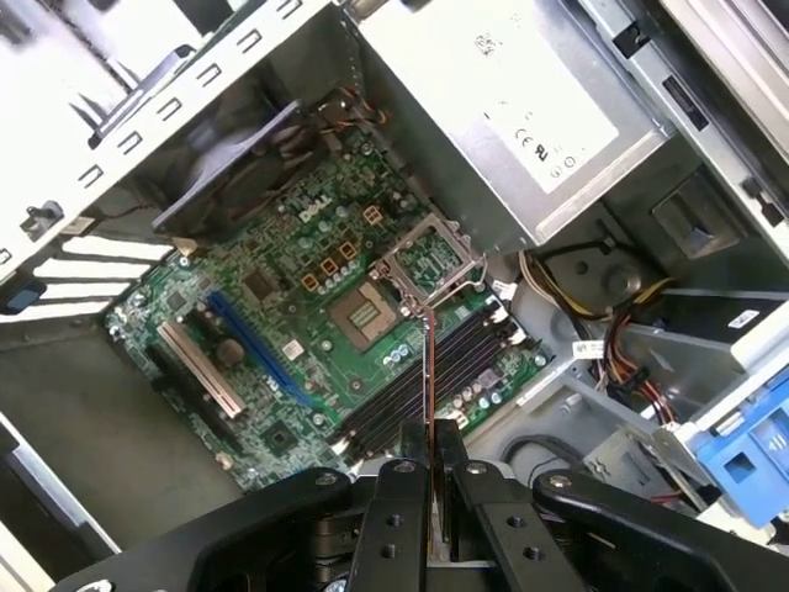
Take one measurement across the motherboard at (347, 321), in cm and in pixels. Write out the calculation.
Real span: about 24.6 cm
Edges: (201, 439), (458, 233)
Span in the image = sqrt((458 - 201)^2 + (439 - 233)^2) = 329 px
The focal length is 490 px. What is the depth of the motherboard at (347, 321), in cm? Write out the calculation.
Depth = focal length * real span / span in the image = 490 * 24.6 / 329 = 36.6 cm
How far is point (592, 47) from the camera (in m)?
0.216
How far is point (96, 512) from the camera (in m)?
0.253
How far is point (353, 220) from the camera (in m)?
0.361
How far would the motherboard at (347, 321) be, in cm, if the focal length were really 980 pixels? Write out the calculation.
Depth = focal length * real span / span in the image = 980 * 24.6 / 329 = 73.3 cm
